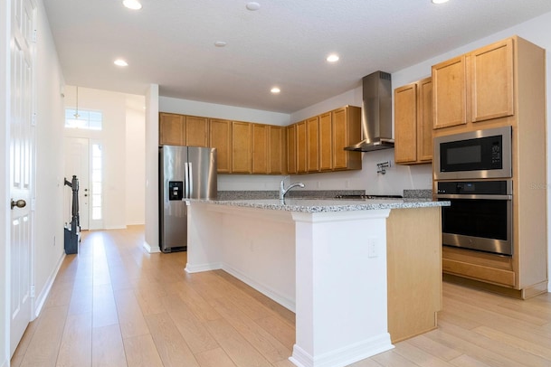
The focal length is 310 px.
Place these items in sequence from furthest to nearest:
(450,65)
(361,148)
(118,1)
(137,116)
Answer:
(137,116)
(361,148)
(450,65)
(118,1)

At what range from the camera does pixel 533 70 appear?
2945 mm

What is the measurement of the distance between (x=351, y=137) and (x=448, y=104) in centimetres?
182

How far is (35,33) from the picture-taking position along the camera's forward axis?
2.49 m

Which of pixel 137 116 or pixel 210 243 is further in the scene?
pixel 137 116

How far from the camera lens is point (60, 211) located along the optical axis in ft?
13.7

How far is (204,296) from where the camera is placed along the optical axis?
2875 millimetres

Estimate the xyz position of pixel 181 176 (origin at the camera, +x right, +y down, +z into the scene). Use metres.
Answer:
(-1.56, -0.11, 5.15)

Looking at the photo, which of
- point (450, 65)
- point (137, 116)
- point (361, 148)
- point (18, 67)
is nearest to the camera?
point (18, 67)

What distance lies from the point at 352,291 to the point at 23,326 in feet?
7.33

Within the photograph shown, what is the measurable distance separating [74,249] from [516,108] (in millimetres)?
5972

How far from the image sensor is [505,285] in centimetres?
285

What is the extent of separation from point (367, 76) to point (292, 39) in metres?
1.62

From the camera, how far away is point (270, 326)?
2247 millimetres

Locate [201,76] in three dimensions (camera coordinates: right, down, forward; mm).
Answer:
(-1087, -1569, 4569)

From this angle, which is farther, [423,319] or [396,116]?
[396,116]

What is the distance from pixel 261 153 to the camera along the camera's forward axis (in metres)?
6.32

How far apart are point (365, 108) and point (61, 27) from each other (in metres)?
3.80

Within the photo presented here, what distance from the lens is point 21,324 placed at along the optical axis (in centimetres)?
205

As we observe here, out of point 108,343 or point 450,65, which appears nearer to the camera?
point 108,343

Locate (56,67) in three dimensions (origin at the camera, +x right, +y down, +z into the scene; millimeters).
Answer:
(-2625, -1393, 3730)

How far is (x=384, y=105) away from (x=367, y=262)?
10.4ft

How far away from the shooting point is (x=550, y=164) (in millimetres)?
3029
